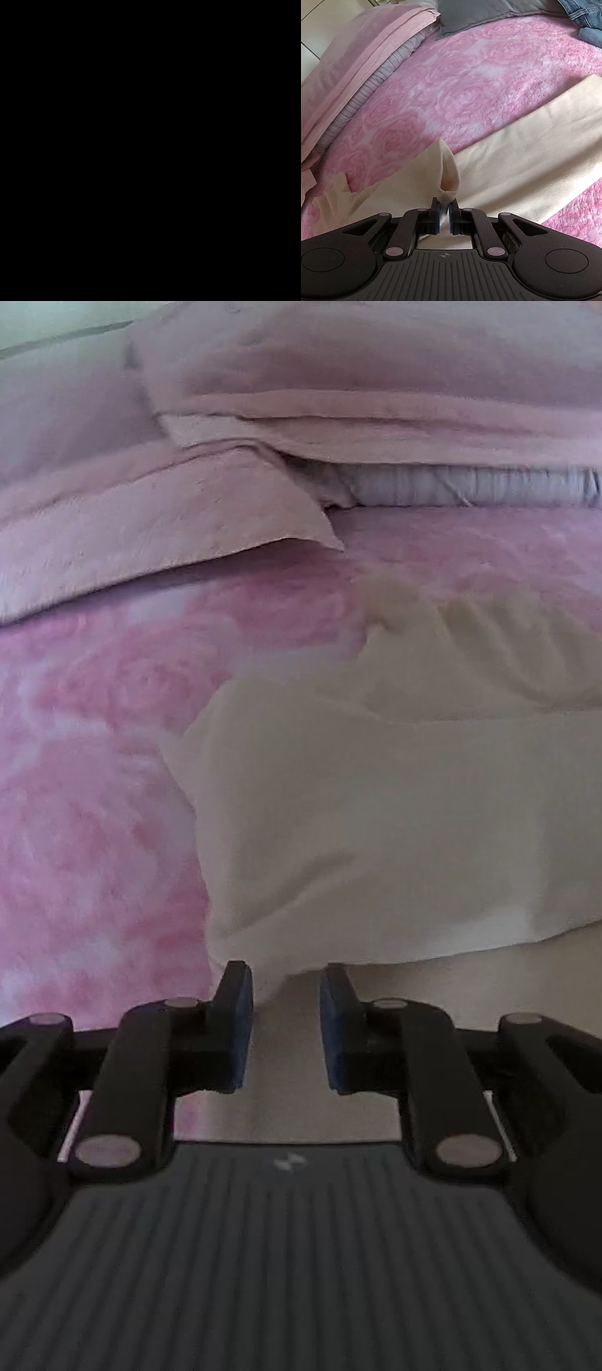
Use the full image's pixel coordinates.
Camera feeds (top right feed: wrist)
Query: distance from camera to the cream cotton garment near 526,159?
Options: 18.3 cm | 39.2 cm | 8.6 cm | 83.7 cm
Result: 18.3 cm
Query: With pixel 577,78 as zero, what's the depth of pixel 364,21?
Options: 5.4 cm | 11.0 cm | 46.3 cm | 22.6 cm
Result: 22.6 cm
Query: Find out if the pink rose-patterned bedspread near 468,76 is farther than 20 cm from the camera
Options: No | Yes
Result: Yes
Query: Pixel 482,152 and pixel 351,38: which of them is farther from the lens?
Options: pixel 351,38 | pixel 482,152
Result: pixel 351,38
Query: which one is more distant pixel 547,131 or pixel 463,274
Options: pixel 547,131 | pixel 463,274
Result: pixel 547,131
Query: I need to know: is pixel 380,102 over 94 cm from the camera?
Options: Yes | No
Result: No
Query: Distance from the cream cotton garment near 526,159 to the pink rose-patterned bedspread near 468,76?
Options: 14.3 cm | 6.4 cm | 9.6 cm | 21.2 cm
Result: 21.2 cm
